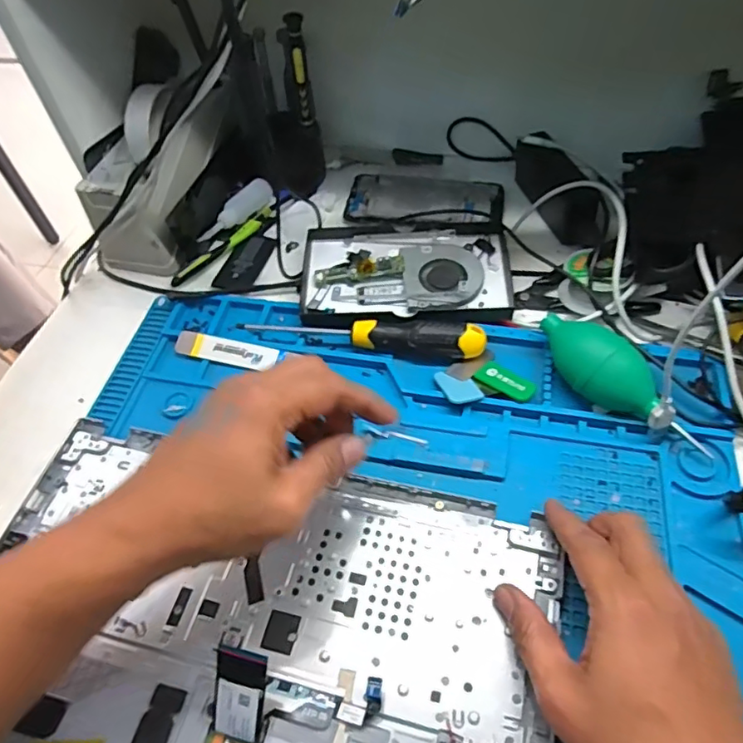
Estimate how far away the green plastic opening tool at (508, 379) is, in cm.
43.3
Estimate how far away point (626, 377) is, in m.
0.38
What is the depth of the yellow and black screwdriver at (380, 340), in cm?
46.0
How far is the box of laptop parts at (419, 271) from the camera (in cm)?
49.7
